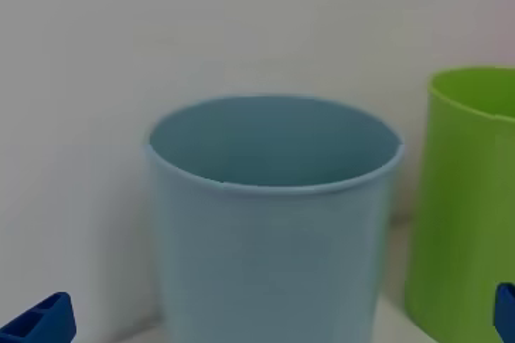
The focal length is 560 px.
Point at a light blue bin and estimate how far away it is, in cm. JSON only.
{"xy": [272, 279], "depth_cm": 31.1}
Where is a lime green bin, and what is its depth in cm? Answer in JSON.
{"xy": [511, 209], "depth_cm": 42.5}
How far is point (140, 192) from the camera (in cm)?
45.5
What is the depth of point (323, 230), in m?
0.303
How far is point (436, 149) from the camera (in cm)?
45.7
